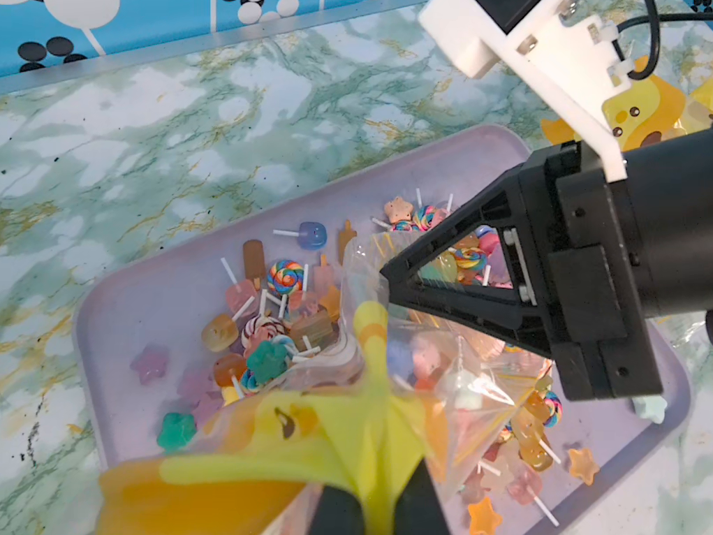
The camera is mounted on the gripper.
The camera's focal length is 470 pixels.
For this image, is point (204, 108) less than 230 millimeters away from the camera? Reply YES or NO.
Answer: NO
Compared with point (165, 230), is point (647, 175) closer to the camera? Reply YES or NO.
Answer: YES
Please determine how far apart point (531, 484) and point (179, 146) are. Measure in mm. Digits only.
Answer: 351
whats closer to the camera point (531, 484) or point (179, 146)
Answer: point (531, 484)
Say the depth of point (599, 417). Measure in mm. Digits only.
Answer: 358
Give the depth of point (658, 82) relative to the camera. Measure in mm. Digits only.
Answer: 350
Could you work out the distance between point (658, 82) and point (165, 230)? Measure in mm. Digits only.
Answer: 399
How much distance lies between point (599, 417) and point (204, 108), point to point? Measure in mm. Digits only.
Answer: 389
